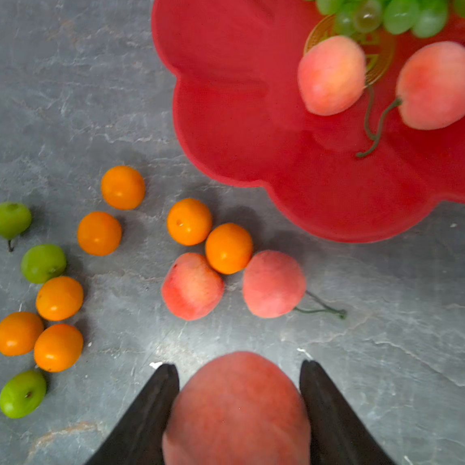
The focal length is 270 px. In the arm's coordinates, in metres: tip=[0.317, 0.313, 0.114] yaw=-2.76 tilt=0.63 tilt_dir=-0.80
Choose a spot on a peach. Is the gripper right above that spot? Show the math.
Peach: at (236, 412)
Going straight down, the gripper lands at: (239, 376)
Offset right in the picture ≈ 0.005 m
Offset up in the picture ≈ 0.000 m
Picture right, in the arm's axes = (cos(yaw), sin(yaw)) = (cos(-2.76), sin(-2.76)) = (-0.928, -0.372)
Picture up, in the arm's axes = (-sin(yaw), cos(yaw)) = (0.372, -0.928)
Move = offset right × picture right + offset up × picture up = 0.005 × (-0.928, -0.372) + 0.000 × (0.372, -0.928) = (-0.005, -0.002) m
Goal = tip + move = (0.317, 0.313) + (-0.005, -0.002) = (0.312, 0.311) m
Distance to move = √((-0.005)² + (-0.002)²) = 0.005 m
Lined up (within 0.02 m)? 0.005 < 0.02, so yes
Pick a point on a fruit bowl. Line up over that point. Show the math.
Fruit bowl: at (236, 117)
Going straight down, the gripper lands at: (239, 376)
Offset right in the picture ≈ -0.025 m
Offset up in the picture ≈ 0.129 m
Picture right, in the arm's axes = (cos(yaw), sin(yaw)) = (cos(-2.76), sin(-2.76)) = (-0.928, -0.372)
Picture up, in the arm's axes = (-sin(yaw), cos(yaw)) = (0.372, -0.928)
Move = offset right × picture right + offset up × picture up = -0.025 × (-0.928, -0.372) + 0.129 × (0.372, -0.928) = (0.071, -0.110) m
Goal = tip + move = (0.317, 0.313) + (0.071, -0.110) = (0.388, 0.203) m
Distance to move = √(0.071² + (-0.110)²) = 0.131 m
Lined up before the move (within 0.02 m)? 0.131 ≥ 0.02, so no
